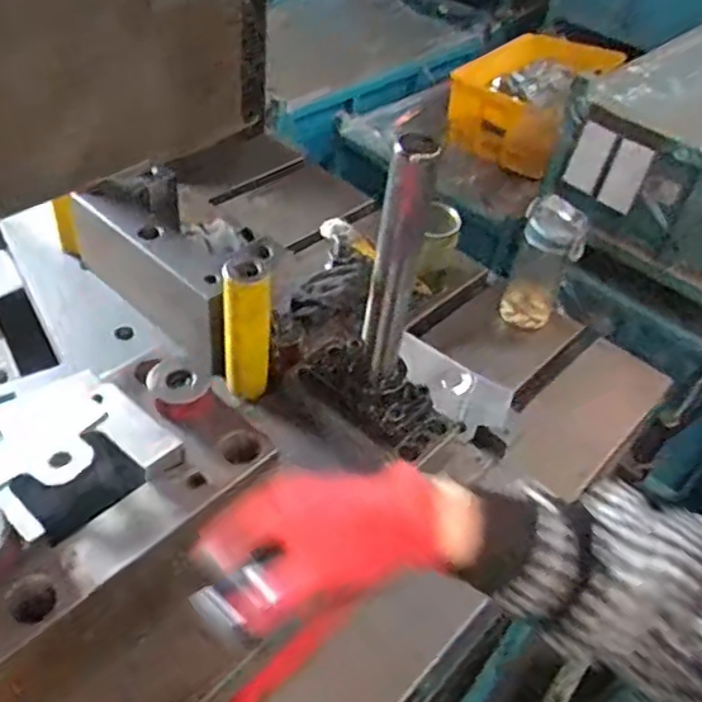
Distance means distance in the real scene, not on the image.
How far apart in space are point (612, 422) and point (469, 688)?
1.410ft

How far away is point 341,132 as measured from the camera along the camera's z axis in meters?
2.300

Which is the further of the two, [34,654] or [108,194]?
[108,194]

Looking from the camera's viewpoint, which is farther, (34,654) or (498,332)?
(498,332)

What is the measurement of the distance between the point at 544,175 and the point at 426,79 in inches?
40.27

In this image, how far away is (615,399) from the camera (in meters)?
0.949

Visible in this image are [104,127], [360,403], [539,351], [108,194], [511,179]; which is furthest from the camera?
[511,179]

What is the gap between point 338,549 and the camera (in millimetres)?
366

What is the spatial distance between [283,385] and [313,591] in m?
0.305

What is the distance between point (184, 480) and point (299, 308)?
1.461ft

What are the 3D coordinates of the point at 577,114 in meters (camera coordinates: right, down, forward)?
(0.560, -0.585, 1.739)

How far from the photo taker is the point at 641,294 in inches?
72.32

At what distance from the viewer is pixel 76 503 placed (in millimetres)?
450

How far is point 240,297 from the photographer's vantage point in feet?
1.938

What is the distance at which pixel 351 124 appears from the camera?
7.745 ft

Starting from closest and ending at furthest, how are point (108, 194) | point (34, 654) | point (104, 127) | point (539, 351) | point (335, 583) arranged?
point (104, 127) < point (335, 583) < point (34, 654) < point (108, 194) < point (539, 351)

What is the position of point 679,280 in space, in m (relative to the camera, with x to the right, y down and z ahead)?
(0.794, -0.170, 1.695)

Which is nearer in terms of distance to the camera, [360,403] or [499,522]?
[499,522]

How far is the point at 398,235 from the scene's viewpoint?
489 millimetres

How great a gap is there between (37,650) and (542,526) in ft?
0.970

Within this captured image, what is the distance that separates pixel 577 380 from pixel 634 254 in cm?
93.4

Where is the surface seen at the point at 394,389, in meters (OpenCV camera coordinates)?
(0.037, 0.033, 0.597)

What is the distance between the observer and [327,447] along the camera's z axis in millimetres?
653
